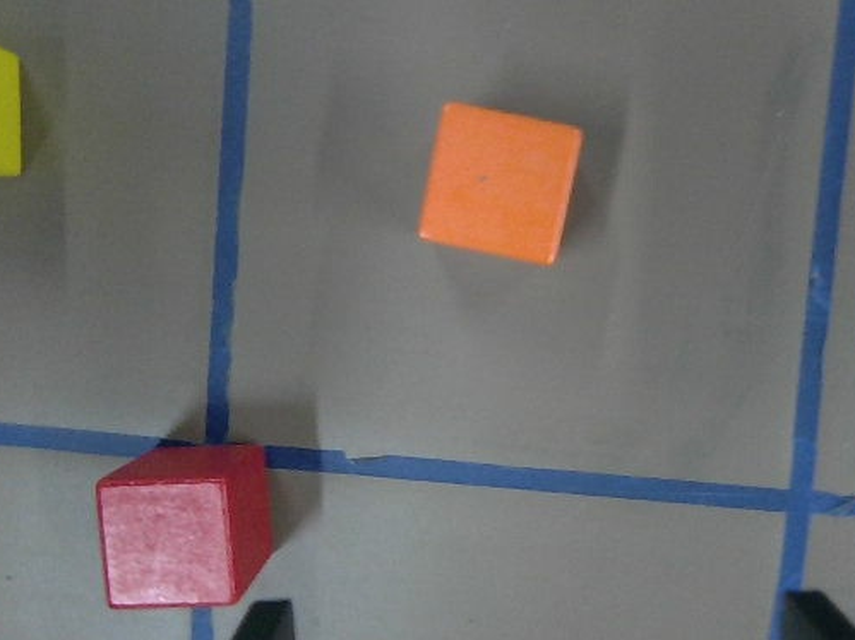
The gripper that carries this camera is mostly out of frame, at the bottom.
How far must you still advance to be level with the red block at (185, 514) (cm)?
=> 13 centimetres
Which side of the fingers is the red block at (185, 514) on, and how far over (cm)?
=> left by 12 centimetres
